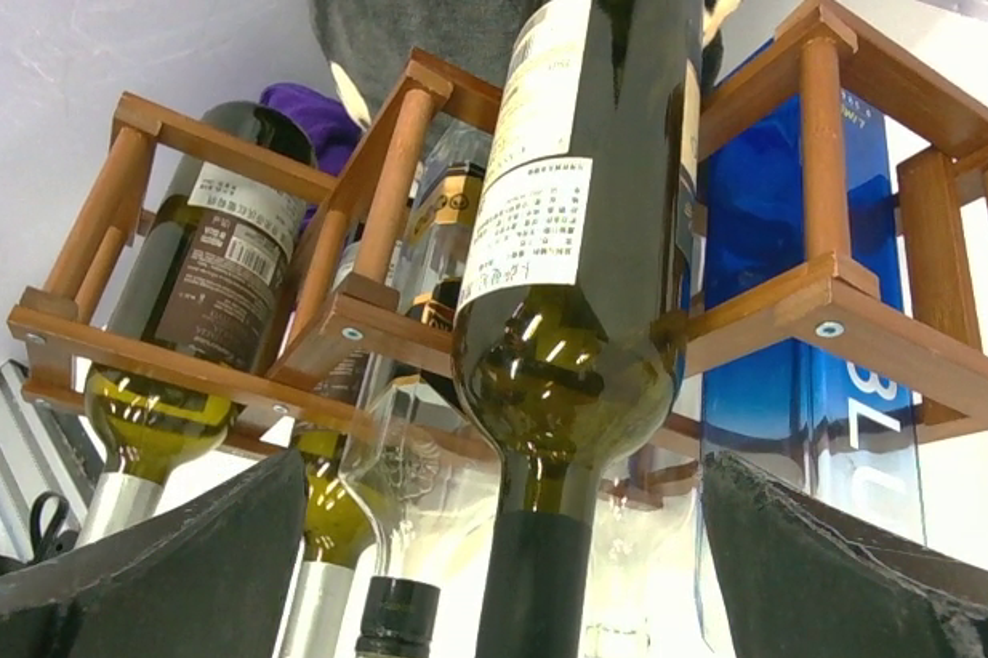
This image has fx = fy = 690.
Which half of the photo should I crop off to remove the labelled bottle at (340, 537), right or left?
left
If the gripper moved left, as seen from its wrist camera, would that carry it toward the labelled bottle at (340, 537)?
yes
